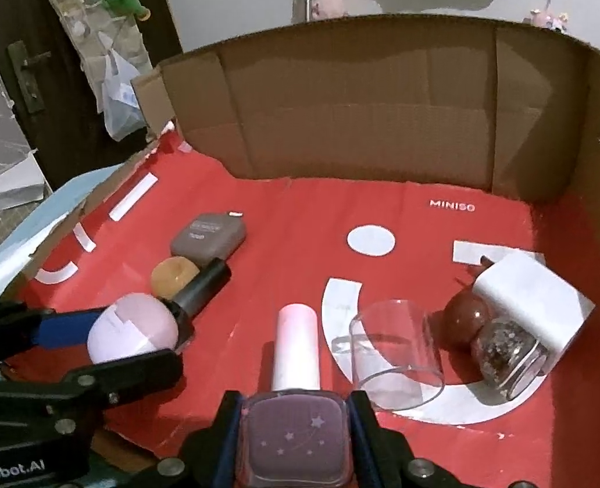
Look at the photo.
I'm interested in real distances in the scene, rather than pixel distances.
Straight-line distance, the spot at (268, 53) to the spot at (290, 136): 7.7 cm.
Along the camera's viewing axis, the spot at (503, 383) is 12.7 cm out.
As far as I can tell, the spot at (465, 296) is 15.9 cm from the camera.
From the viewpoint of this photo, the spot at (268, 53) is 25.6 cm away.
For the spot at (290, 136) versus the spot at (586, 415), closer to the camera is the spot at (586, 415).
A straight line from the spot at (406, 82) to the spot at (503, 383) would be 20.7 cm long.
